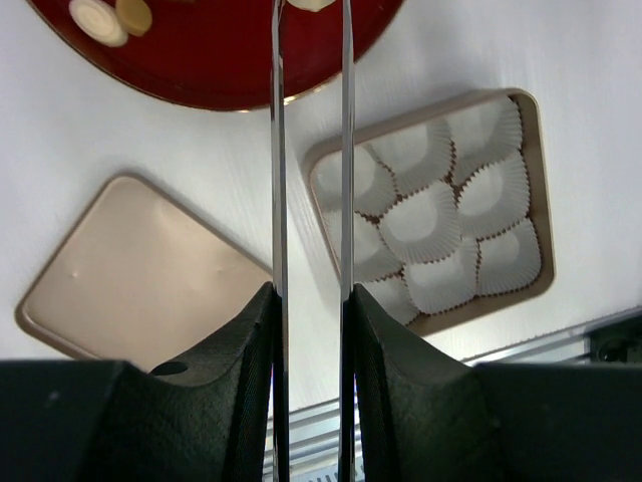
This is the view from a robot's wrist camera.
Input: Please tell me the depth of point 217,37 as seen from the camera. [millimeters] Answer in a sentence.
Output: I'd estimate 297 millimeters.
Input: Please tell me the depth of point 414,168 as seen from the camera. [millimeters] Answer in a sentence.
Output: I'd estimate 335 millimeters.
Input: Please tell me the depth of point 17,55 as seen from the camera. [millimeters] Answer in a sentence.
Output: I'd estimate 292 millimeters.
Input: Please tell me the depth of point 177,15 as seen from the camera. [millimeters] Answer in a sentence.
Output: I'd estimate 289 millimeters.
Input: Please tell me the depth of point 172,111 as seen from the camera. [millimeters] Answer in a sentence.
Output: I'd estimate 317 millimeters.
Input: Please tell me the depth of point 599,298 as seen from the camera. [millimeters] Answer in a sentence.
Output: I'd estimate 428 millimeters.
